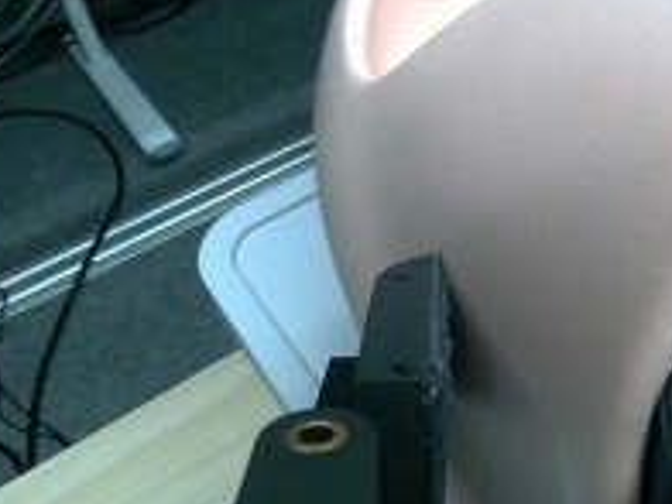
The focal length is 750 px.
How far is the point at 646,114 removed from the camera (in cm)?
8.1

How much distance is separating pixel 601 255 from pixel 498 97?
0.105 feet

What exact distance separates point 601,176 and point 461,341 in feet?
0.105

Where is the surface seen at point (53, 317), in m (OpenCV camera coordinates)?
(-0.464, 0.110, 1.331)

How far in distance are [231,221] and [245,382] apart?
207 millimetres

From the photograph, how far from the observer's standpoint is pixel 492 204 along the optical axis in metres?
0.096

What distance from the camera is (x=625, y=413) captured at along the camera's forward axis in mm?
75

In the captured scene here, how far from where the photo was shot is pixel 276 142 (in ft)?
5.056

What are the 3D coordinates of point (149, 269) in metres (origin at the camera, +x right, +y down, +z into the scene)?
(-0.318, 0.031, 1.368)

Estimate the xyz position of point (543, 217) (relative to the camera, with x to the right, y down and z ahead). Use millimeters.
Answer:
(25, -4, 88)

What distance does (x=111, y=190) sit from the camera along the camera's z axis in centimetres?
150.3

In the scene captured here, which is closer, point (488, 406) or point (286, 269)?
point (488, 406)

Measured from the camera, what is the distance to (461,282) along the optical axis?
0.103 m

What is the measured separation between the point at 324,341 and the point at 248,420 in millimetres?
221

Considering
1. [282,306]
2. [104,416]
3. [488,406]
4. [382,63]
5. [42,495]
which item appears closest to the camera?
[488,406]

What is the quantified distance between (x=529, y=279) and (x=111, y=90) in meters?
1.664

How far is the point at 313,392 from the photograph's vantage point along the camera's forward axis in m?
0.185

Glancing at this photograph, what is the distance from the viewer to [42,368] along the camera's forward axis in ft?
4.161

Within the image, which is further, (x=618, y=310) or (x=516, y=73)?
(x=516, y=73)

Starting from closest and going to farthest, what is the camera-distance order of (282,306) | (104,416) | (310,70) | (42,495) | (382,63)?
(382,63) → (282,306) → (42,495) → (104,416) → (310,70)

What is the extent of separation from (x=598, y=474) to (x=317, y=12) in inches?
72.54

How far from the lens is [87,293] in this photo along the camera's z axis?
135.3cm

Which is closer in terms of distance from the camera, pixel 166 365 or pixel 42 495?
pixel 42 495
